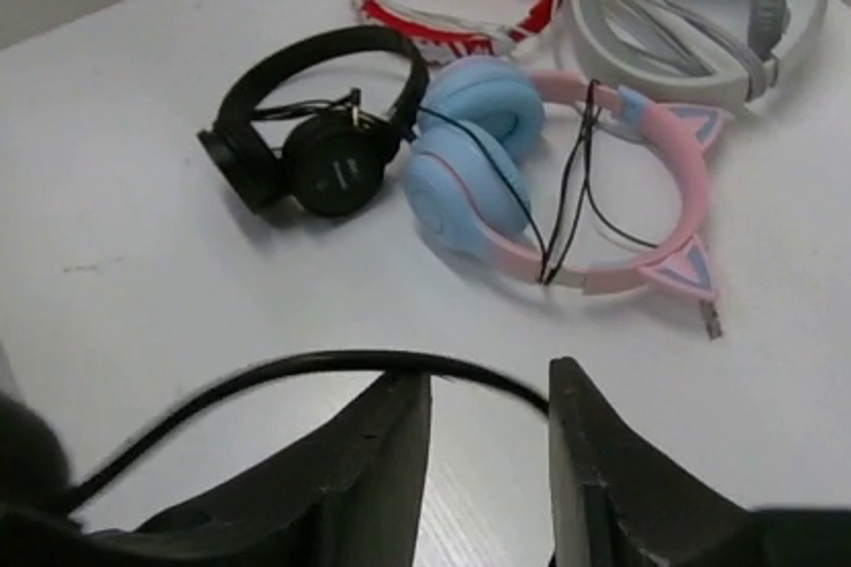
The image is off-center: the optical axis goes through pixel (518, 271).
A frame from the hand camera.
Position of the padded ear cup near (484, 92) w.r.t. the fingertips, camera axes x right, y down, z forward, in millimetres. (-16, -137, 378)
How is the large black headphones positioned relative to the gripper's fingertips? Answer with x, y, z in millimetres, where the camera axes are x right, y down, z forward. (-118, -90, 380)
